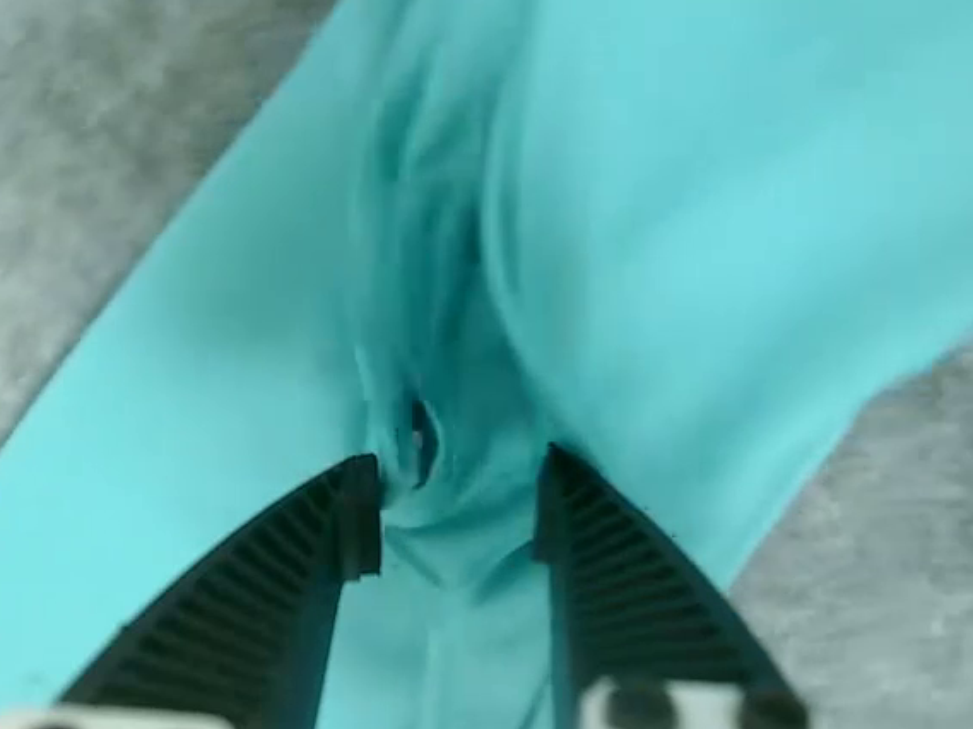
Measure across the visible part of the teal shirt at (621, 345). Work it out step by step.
Actual size ≈ 15.9 cm
Endpoints: (77, 345), (953, 345)
Apparent size = 953 - 77 = 876 px
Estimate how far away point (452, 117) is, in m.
0.13
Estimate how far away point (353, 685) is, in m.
0.16
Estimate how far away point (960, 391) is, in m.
0.14
